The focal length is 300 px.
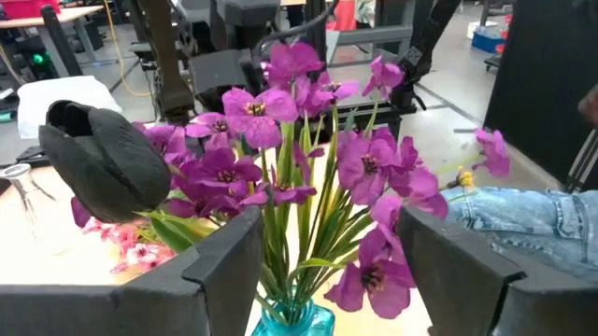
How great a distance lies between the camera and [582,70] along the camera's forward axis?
1.639 metres

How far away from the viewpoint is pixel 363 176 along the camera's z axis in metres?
0.188

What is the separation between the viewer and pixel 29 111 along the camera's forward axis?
2000 millimetres

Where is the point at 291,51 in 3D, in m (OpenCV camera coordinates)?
(-0.006, -0.075, 0.189)

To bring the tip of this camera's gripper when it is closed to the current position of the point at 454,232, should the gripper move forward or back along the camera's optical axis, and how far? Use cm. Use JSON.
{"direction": "back", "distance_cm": 3.0}

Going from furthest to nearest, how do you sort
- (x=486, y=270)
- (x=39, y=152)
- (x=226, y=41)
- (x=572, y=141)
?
1. (x=572, y=141)
2. (x=39, y=152)
3. (x=226, y=41)
4. (x=486, y=270)

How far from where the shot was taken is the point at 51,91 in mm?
2038

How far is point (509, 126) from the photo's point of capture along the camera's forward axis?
2.212 meters

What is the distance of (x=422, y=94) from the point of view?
3.278m

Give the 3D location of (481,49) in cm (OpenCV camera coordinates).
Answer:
(273.7, -184.3, 455.5)

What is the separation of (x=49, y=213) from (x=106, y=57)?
207.90 inches

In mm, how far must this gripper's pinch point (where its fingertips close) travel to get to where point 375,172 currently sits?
87

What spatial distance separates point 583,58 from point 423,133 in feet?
3.572

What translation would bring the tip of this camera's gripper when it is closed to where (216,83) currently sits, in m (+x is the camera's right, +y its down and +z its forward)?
(-0.084, -0.095, 0.153)

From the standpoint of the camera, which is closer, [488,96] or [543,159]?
[543,159]

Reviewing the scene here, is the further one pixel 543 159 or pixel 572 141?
pixel 543 159

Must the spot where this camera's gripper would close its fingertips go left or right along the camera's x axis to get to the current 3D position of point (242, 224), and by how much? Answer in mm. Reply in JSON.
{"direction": "left", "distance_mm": 27}

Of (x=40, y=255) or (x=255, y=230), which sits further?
(x=40, y=255)

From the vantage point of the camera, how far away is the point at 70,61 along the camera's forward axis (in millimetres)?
3383

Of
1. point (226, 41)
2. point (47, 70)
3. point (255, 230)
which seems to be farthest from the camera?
point (47, 70)

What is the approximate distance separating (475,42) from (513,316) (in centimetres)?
566.1

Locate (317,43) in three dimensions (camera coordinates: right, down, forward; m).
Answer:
(0.036, -0.294, 0.695)

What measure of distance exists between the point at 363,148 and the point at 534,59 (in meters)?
2.350

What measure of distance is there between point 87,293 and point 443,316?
0.079m

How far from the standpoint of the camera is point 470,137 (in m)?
2.435

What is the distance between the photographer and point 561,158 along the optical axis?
1.842m

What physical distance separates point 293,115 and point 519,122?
8.173 ft
